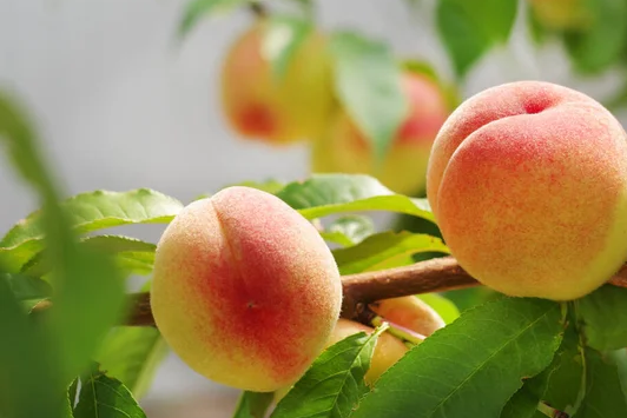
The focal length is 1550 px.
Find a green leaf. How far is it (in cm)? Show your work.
Position in the image: (349, 197)
Edges: (278, 192), (429, 205)
Apparent span = √((429 - 278)² + (205 - 192)²) = 152 px
Actual span ≈ 5.4 cm
Distance from the camera = focal length × actual span / apparent span = 1550 × 5.4 / 152 = 55.1 cm
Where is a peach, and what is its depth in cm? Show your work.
Position in the image: (536, 190)
Edges: (466, 103), (605, 279)
Apparent span = √((605 - 466)² + (279 - 103)²) = 224 px
Actual span ≈ 6.9 cm
Distance from the camera = focal length × actual span / apparent span = 1550 × 6.9 / 224 = 47.7 cm
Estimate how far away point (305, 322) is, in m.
0.469
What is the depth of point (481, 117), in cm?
49.0
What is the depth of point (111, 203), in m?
0.524
